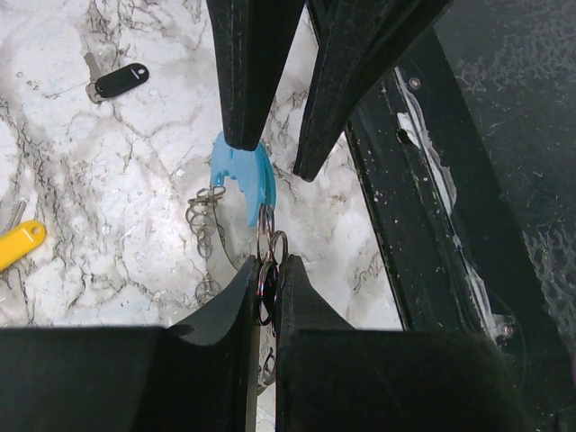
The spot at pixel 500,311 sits 12 in from the camera.
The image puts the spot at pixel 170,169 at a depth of 12 in.
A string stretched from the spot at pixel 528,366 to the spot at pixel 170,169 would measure 13 in.
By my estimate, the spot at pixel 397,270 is 12 in from the camera.
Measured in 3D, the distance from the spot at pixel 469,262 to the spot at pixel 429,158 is 4 in.
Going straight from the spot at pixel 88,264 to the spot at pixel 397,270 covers 10 in.
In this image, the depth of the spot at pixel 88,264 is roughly 11 in.
